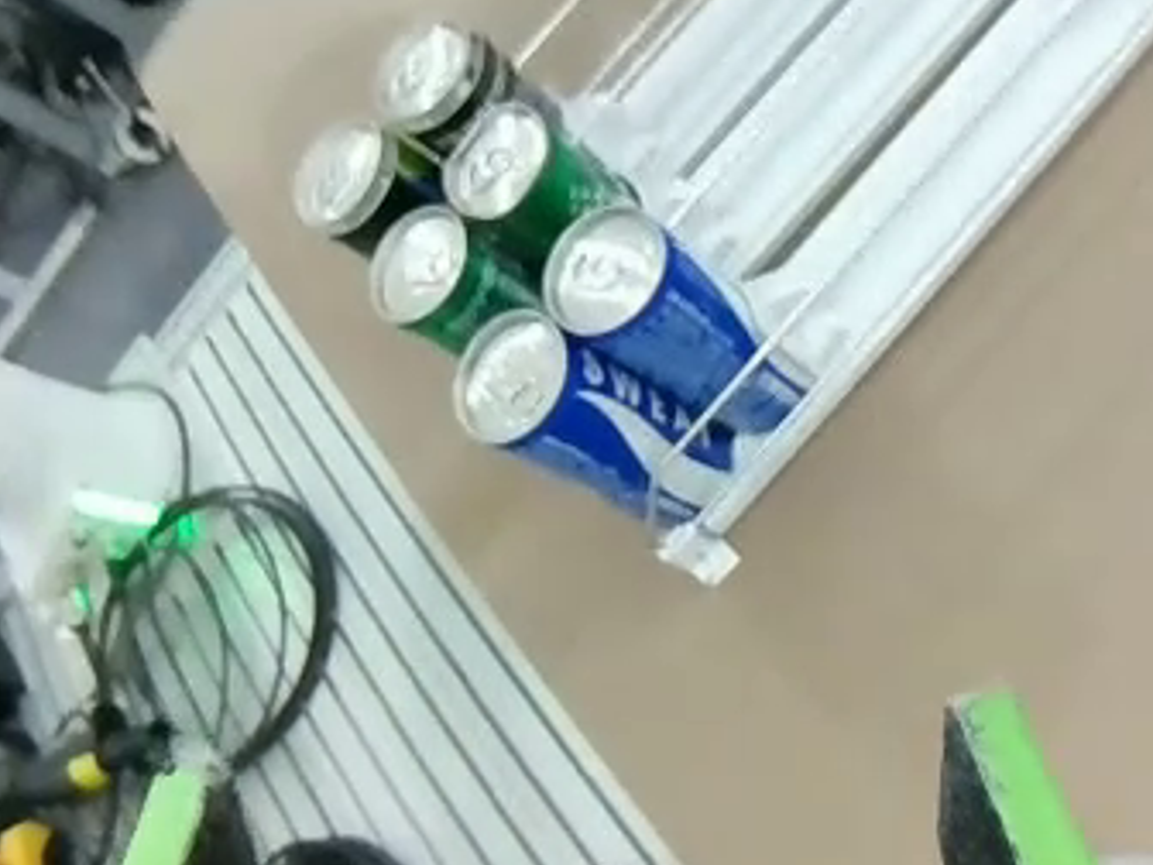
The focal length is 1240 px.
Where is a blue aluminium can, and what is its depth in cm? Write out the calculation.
Pixel: (543, 399)
Edge pixels: (561, 470), (624, 368)
Size in pixels = sqrt((624 - 561)^2 + (470 - 368)^2) = 120 px
True size: about 4.6 cm
Distance from the camera = focal length * true size / size in pixels = 1240 * 4.6 / 120 = 47.5 cm
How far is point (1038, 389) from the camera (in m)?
0.50
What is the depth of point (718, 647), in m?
0.54
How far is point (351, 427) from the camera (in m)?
0.89
